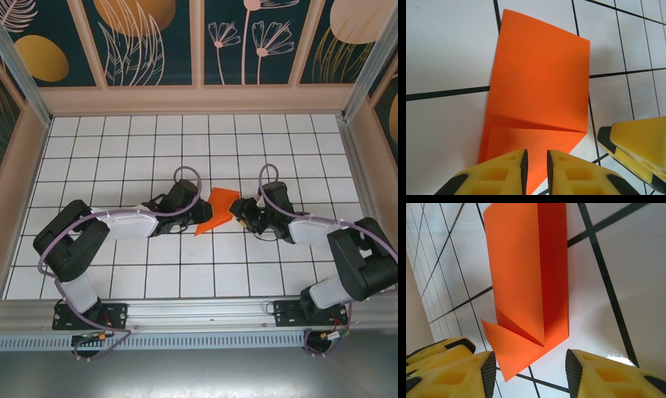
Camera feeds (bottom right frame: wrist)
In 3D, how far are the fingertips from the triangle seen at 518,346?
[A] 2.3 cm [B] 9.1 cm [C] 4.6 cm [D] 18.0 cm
[C]
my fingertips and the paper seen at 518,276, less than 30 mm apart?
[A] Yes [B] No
[B]
